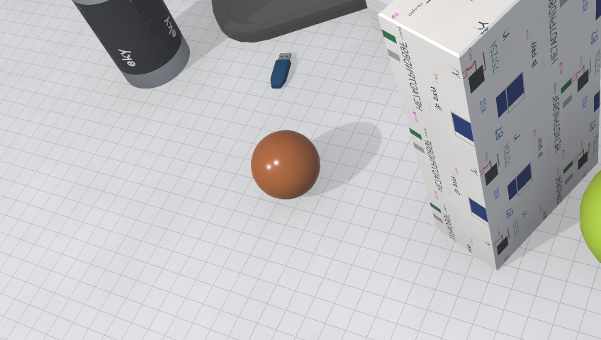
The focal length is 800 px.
nearer item, the box at pixel [497, 110] vs the spot at pixel [150, 78]: The box at pixel [497, 110]
the ball at pixel [285, 164] depth estimate: 43.8 cm
the plug at pixel [281, 71] z-depth: 52.3 cm
Distance (the plug at pixel [281, 71], the ball at pixel [285, 164]): 10.5 cm
camera proximity the spot at pixel [446, 240] vs the spot at pixel [472, 107]: The spot at pixel [472, 107]
depth reading for the spot at pixel [123, 20]: 50.5 cm
camera-nearest of the spot at pixel [76, 28] and the spot at pixel [228, 193]: The spot at pixel [228, 193]
